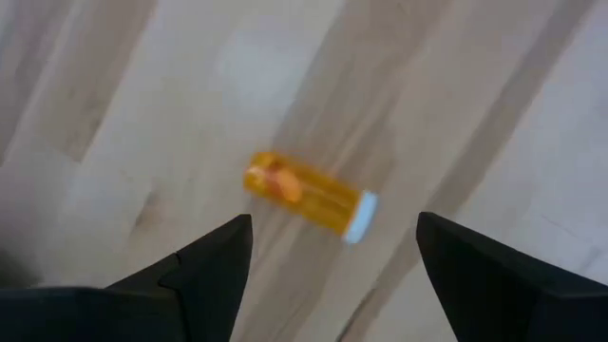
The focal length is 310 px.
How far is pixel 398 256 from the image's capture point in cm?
16.7

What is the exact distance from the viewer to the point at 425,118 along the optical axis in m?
0.16

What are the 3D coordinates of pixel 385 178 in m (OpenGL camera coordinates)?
(0.041, -0.002, -0.162)

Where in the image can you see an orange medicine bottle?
[309,195]

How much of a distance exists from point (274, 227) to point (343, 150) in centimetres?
5.7

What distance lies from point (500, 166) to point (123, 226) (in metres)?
0.21

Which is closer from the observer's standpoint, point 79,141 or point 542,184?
point 542,184

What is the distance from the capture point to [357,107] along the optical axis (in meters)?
0.16

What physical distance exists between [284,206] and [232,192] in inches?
1.20

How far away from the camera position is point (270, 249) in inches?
6.86

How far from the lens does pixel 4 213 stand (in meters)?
0.19

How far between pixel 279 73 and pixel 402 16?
0.07m

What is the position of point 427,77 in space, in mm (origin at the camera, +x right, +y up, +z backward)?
(60, 48, -154)

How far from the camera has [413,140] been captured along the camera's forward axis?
0.16 meters

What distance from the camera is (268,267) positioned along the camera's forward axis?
17.6 centimetres

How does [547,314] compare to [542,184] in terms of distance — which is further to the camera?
[542,184]

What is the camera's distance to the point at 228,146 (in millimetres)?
169

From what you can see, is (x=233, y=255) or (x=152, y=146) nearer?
(x=233, y=255)
